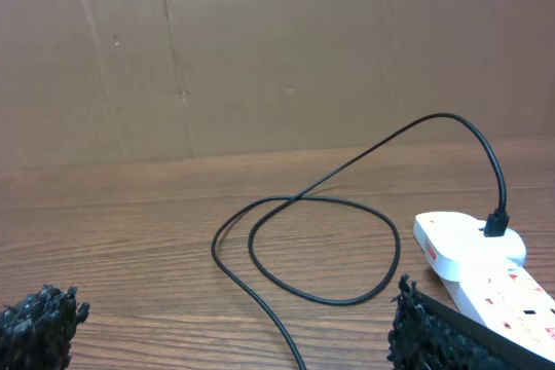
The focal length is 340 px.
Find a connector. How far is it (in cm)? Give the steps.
Position in the image: (497, 219)
Edge pixels: (493, 235), (501, 211)
Span in pixels = √((501 - 493)² + (235 - 211)²) = 25 px
True span ≈ 2.1 cm
Depth = focal length · true span / span in pixels = 340 · 2.1 / 25 = 28.6 cm
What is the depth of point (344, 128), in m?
0.596
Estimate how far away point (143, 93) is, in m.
0.611
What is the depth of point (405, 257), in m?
0.349
